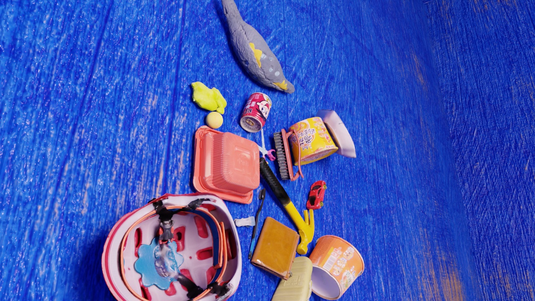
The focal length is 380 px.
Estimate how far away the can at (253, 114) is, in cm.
102.1
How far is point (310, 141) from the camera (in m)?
1.089
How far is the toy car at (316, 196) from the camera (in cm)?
116.6
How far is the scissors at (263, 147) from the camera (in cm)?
103.3
